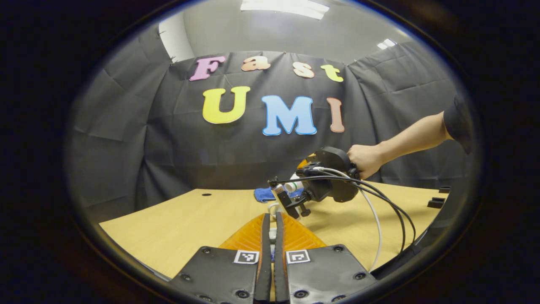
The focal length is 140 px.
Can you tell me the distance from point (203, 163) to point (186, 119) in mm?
402

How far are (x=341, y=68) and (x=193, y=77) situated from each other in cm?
152.9

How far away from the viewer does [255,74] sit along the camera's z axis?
3.015ft

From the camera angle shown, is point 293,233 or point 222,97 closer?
point 293,233

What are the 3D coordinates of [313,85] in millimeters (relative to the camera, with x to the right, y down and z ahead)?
(369, -655, 950)

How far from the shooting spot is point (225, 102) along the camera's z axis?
34.04 inches

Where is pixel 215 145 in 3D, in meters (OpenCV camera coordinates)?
(-0.365, -0.068, 0.831)

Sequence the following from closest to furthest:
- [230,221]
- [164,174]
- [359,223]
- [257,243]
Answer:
[257,243]
[359,223]
[230,221]
[164,174]

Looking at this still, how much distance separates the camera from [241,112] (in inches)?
33.89

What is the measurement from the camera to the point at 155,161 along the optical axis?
733mm

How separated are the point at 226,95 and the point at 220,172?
2.104 feet

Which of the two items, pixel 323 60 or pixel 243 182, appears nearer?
pixel 243 182

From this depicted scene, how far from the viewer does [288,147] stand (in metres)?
0.872

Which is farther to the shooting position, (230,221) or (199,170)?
(199,170)

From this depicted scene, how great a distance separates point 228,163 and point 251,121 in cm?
34.9

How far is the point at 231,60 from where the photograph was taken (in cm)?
92.3

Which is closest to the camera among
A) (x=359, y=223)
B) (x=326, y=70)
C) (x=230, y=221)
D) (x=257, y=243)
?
(x=257, y=243)

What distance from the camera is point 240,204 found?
54.5 centimetres

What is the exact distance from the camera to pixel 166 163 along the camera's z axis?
763mm

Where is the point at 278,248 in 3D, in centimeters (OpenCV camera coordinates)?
(0.5, 6.6, 6.2)

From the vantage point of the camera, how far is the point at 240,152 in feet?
2.774

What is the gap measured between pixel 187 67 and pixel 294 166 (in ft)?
4.747

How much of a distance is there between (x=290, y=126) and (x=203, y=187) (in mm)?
783
